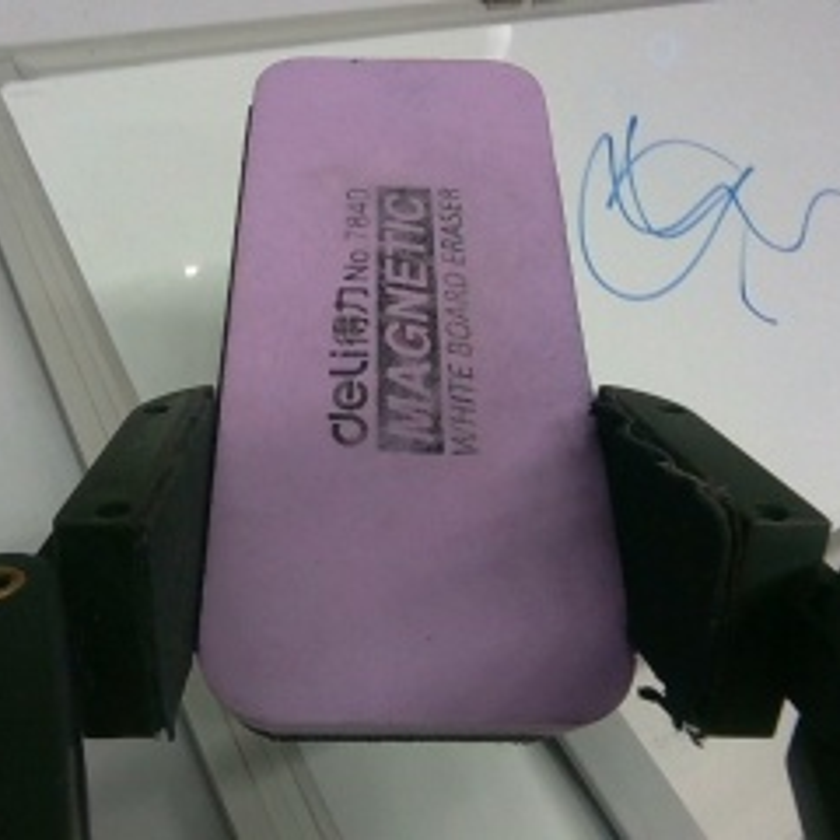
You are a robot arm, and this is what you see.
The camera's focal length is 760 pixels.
Advising a photographer using on-camera flash on two matching objects: which risks being overexposed, the scribble or the purple eraser?
Answer: the purple eraser
Measured horizontally, which side edge of the photo is a longer distance from the whiteboard near x=820, y=211: right or left?
Answer: left
An arrow in the image starts at the scribble and ends at the purple eraser. Ignoring vertical movement, which way does it point, right or left?
Answer: left
Which object has less sideways clearance from the picture's right border, the purple eraser or the scribble?
Answer: the scribble
If I poke the whiteboard near x=820, y=211 on its right side, will it slide toward the centre of the photo?
Answer: yes
Zoomed in at the bottom of this image and scrolling up, which of the scribble or the purple eraser comes into view first?
Answer: the purple eraser
